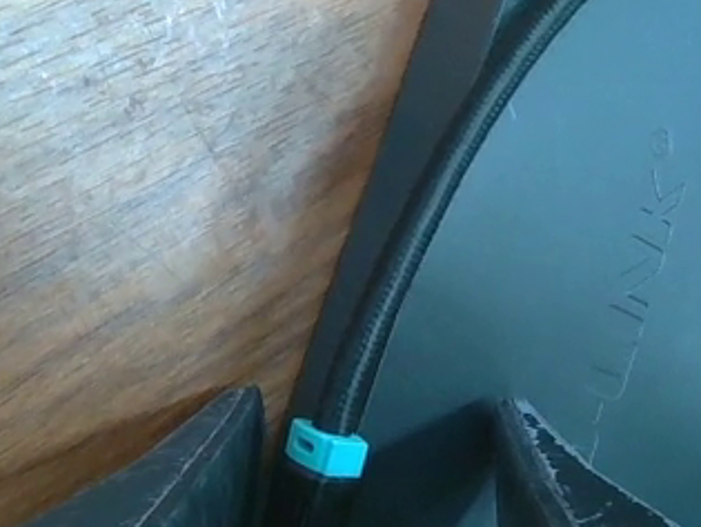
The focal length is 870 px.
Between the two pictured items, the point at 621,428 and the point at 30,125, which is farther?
the point at 621,428

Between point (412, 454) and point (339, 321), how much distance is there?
0.026 metres

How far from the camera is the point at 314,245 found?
0.159 meters

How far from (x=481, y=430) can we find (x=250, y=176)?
2.34 inches

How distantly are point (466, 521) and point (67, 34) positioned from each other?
4.02 inches

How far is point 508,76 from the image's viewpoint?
0.142 meters

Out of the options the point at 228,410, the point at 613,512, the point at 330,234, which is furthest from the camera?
the point at 330,234

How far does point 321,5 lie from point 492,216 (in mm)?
49

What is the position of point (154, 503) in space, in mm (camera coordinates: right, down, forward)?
(-21, 26, 97)

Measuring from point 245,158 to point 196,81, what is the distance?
15 mm

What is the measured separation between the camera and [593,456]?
0.525 ft

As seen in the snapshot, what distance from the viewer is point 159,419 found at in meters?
0.148

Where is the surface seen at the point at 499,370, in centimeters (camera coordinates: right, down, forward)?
(2.6, 1.9, 14.9)

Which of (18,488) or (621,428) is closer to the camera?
(18,488)

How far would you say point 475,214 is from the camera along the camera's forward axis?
146 millimetres

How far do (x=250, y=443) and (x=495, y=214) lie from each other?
55mm

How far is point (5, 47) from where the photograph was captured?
133mm

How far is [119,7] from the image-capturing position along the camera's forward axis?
0.140 metres

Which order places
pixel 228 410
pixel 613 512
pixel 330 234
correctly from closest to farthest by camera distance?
1. pixel 613 512
2. pixel 228 410
3. pixel 330 234

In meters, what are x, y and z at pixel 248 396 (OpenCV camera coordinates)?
(-0.016, 0.022, 0.142)

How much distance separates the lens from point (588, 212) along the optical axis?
0.155m

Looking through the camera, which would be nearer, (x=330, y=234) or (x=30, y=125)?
(x=30, y=125)

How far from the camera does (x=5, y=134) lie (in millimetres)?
134
